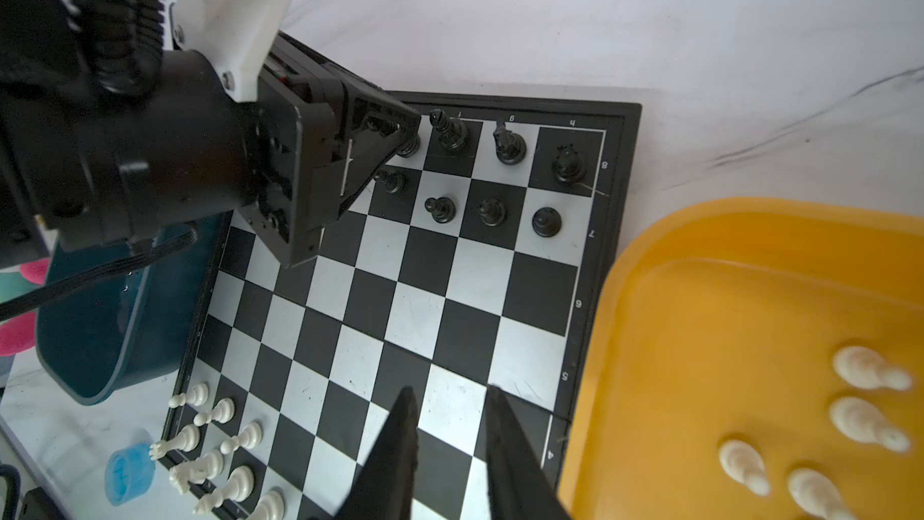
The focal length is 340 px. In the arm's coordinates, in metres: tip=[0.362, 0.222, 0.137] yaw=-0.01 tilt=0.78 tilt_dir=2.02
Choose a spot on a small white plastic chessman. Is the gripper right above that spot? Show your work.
Small white plastic chessman: pixel (815, 494)
Spot straight below the gripper: (518, 347)
Gap right in the picture ~ 0.117 m
Gap up in the picture ~ -0.049 m
Picture right, in the arm's axes = (cos(yaw), sin(yaw)) = (cos(-0.01), sin(-0.01)) = (1.000, -0.010)
Picture up, in the arm's axes = (-sin(yaw), cos(yaw)) = (0.010, 1.000)
Move = gap right * picture right + gap up * picture up = 0.117 * (1.000, -0.010) + (-0.049) * (0.010, 1.000) = (0.117, -0.050) m
Goal = tip + move = (0.362, 0.222) + (0.117, -0.050) = (0.479, 0.172) m
Length of the move = sqrt(0.117**2 + (-0.050)**2) = 0.127 m
Lined up (within 0.02 m)? 0.127 >= 0.02, so no
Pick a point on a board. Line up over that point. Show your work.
Board: pixel (444, 309)
Spot straight below the gripper: (518, 347)
Gap right in the picture ~ -0.044 m
Gap up in the picture ~ 0.019 m
Picture right, in the arm's axes = (cos(yaw), sin(yaw)) = (cos(-0.01), sin(-0.01)) = (1.000, -0.010)
Picture up, in the arm's axes = (-sin(yaw), cos(yaw)) = (0.010, 1.000)
Move = gap right * picture right + gap up * picture up = -0.044 * (1.000, -0.010) + 0.019 * (0.010, 1.000) = (-0.044, 0.019) m
Goal = tip + move = (0.362, 0.222) + (-0.044, 0.019) = (0.318, 0.241) m
Length of the move = sqrt((-0.044)**2 + 0.019**2) = 0.048 m
Already lined up (within 0.02 m)? 0.048 >= 0.02, so no
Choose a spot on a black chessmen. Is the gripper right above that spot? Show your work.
Black chessmen: pixel (441, 205)
Spot straight below the gripper: (518, 347)
Gap right in the picture ~ -0.041 m
Gap up in the picture ~ 0.077 m
Picture right, in the arm's axes = (cos(yaw), sin(yaw)) = (cos(-0.01), sin(-0.01)) = (1.000, -0.010)
Picture up, in the arm's axes = (-sin(yaw), cos(yaw)) = (0.010, 1.000)
Move = gap right * picture right + gap up * picture up = -0.041 * (1.000, -0.010) + 0.077 * (0.010, 1.000) = (-0.040, 0.077) m
Goal = tip + move = (0.362, 0.222) + (-0.040, 0.077) = (0.322, 0.299) m
Length of the move = sqrt((-0.040)**2 + 0.077**2) = 0.087 m
Lined up (within 0.02 m)? 0.087 >= 0.02, so no
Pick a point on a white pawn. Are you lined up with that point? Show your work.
White pawn: pixel (741, 461)
Spot straight below the gripper: (518, 347)
Gap right in the picture ~ 0.094 m
Gap up in the picture ~ -0.041 m
Picture right, in the arm's axes = (cos(yaw), sin(yaw)) = (cos(-0.01), sin(-0.01)) = (1.000, -0.010)
Picture up, in the arm's axes = (-sin(yaw), cos(yaw)) = (0.010, 1.000)
Move = gap right * picture right + gap up * picture up = 0.094 * (1.000, -0.010) + (-0.041) * (0.010, 1.000) = (0.094, -0.042) m
Goal = tip + move = (0.362, 0.222) + (0.094, -0.042) = (0.456, 0.180) m
Length of the move = sqrt(0.094**2 + (-0.042)**2) = 0.103 m
Lined up (within 0.02 m)? 0.103 >= 0.02, so no
